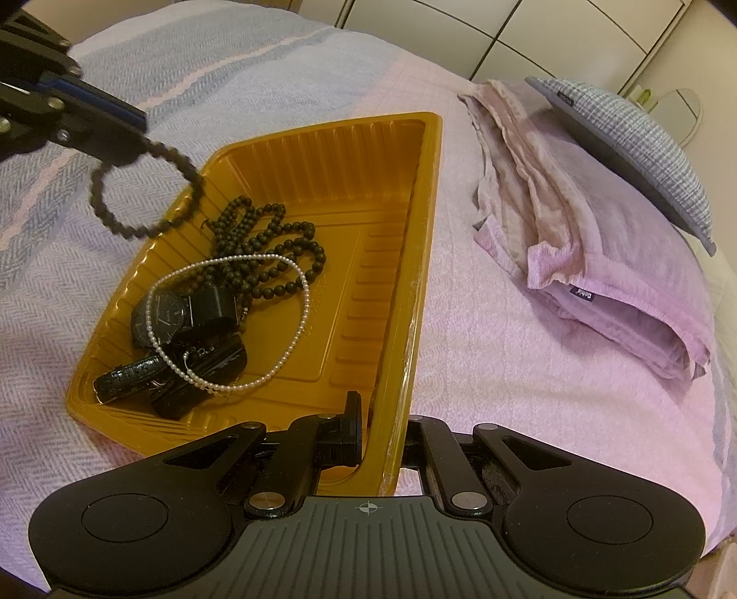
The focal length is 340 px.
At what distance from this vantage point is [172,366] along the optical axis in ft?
0.58

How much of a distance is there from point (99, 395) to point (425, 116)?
26.8cm

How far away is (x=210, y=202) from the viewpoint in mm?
260

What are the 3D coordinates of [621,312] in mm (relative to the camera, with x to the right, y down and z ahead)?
(362, -11, 393)

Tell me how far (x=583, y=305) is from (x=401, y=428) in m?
0.38

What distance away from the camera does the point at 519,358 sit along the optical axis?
330mm

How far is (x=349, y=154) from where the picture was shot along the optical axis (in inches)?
9.32

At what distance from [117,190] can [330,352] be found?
25.8 centimetres

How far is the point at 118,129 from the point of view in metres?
0.09

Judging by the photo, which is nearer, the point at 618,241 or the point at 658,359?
the point at 618,241

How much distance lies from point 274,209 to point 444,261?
0.17m

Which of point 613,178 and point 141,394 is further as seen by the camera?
point 613,178

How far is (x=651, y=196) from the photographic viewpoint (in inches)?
15.38

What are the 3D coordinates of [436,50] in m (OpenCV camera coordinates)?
(0.416, -1.605, 1.564)

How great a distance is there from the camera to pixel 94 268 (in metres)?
0.21

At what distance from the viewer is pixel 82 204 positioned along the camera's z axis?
22.4cm

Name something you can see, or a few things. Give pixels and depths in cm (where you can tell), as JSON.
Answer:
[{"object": "pillow", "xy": [636, 138], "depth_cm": 36.7}, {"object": "white pearl strand", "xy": [277, 323]}, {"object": "black bead necklace", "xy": [272, 249]}, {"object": "bedspread", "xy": [184, 60], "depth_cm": 42.4}]

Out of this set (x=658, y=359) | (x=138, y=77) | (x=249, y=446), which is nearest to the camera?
(x=249, y=446)
